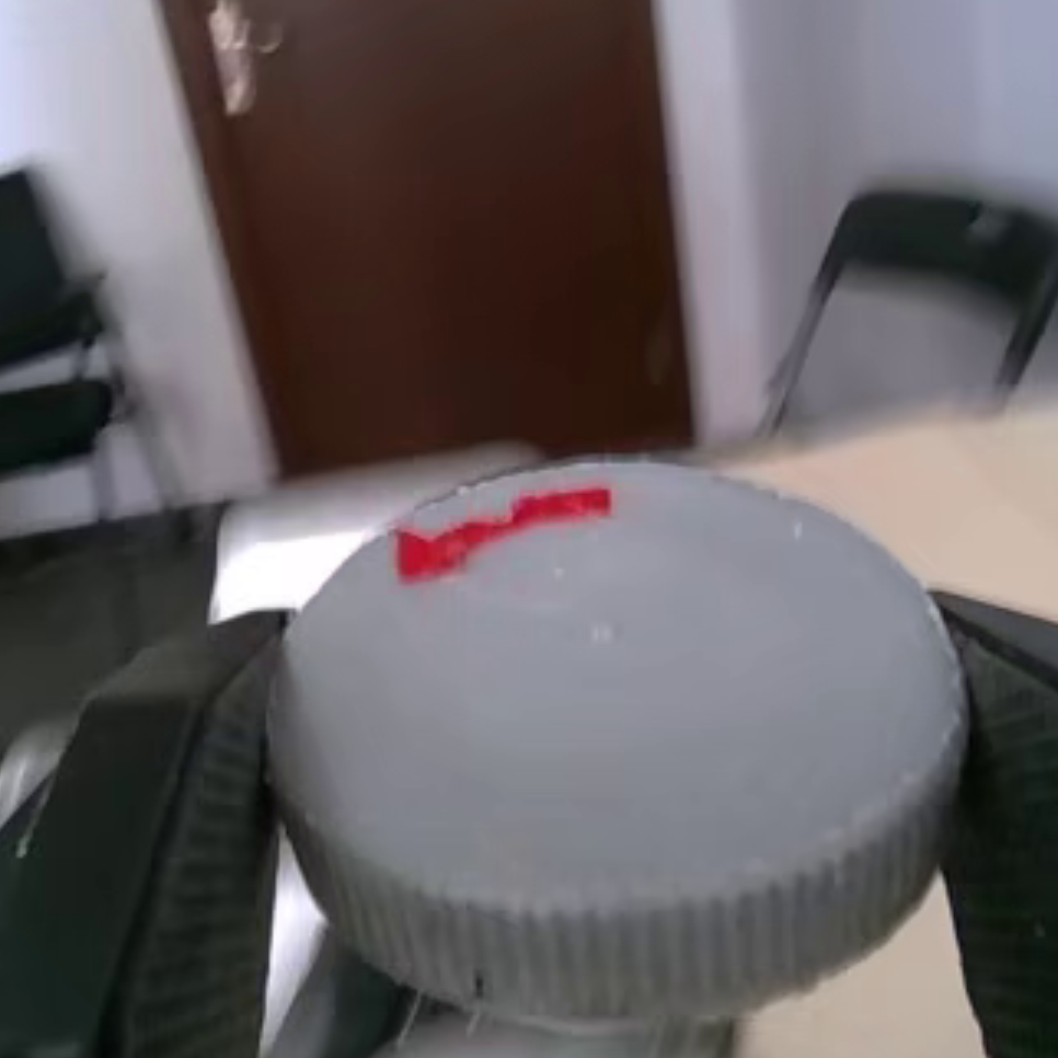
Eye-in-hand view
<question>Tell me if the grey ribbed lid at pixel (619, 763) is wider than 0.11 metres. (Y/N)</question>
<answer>N</answer>
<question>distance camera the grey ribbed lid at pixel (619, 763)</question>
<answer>about 84 millimetres</answer>
